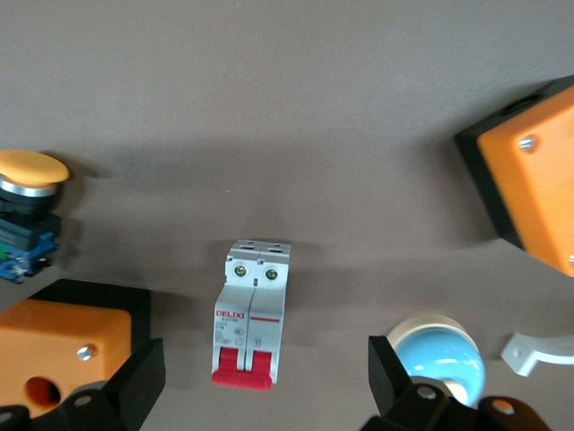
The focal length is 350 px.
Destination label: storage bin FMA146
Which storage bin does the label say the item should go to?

The label says it should go to storage bin FMA146.

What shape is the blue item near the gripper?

Round, like a dome

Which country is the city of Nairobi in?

Kenya

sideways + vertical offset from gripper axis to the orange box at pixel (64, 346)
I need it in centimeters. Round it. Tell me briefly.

Move 11 cm left and 1 cm down to align with the orange box at pixel (64, 346).

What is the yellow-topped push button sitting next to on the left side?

It is next to an orange and black box.

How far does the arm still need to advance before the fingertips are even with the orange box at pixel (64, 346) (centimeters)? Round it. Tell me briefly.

Estimated 2 cm.

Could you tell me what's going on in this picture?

A camera near a dark gripper looks at a plain grey surface with a white two-pole circuit breaker, a push button with a yellow top, two orange and black boxes, a round blue and cream item and a white plastic piece.

